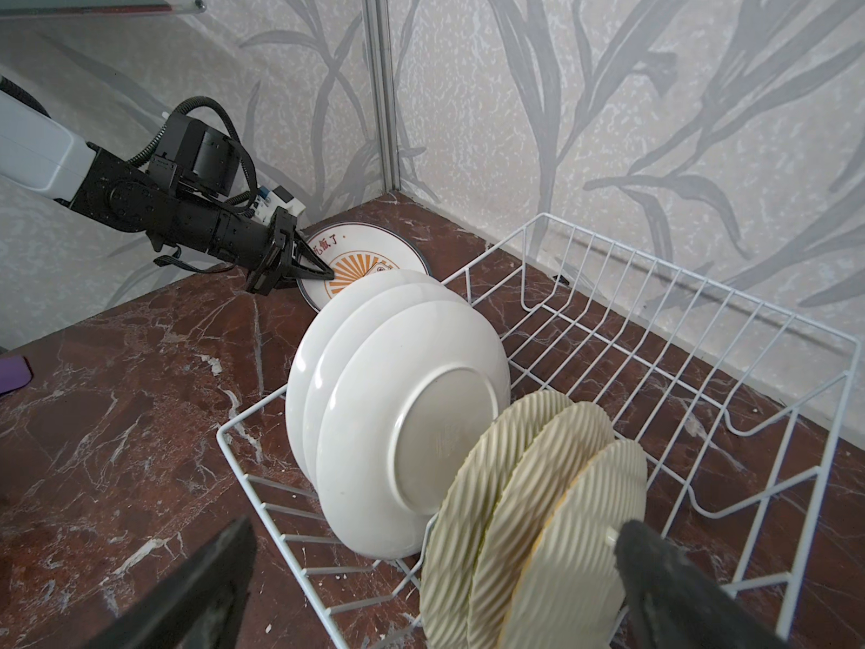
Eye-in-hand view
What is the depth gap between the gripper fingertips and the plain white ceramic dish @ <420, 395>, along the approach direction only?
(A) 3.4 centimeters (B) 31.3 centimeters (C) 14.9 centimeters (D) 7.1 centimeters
C

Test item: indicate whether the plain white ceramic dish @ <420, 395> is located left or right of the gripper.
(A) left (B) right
A

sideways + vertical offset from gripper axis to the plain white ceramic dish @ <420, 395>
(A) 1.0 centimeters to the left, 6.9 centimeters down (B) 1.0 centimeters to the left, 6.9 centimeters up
A

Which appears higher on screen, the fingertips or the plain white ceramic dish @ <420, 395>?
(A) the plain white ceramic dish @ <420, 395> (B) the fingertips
A

